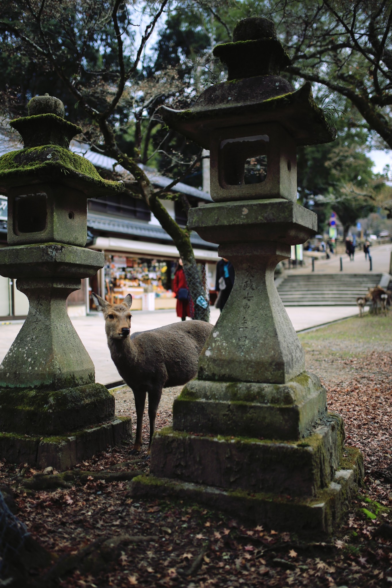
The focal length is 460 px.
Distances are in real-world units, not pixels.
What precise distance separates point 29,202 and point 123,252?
1688cm

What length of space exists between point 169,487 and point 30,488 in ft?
3.49

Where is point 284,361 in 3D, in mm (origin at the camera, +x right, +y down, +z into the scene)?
(603, 461, 3121)

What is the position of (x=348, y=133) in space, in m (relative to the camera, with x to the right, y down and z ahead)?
(9.92, -10.49, 29.94)

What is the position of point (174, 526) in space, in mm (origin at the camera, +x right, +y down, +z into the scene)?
(-134, 1429, 2816)

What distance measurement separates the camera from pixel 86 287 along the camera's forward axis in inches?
772

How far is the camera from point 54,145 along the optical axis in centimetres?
407

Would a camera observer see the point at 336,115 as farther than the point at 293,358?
Yes

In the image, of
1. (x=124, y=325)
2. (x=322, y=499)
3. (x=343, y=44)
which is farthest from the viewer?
(x=343, y=44)

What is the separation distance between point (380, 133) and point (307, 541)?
880cm

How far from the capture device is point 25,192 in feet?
13.7

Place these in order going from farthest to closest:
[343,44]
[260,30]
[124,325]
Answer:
[343,44]
[124,325]
[260,30]

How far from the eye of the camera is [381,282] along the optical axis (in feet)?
86.0

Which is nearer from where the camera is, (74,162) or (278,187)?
(278,187)

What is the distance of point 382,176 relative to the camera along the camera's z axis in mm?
23469

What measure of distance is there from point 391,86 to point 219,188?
7.55 m

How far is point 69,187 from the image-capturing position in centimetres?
420

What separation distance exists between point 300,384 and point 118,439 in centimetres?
198

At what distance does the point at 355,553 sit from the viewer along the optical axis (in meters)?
2.61

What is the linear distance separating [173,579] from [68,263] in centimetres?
259

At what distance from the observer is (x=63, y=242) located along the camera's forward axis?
13.5 ft

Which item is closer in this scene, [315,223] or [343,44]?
[315,223]

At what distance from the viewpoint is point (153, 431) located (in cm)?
425
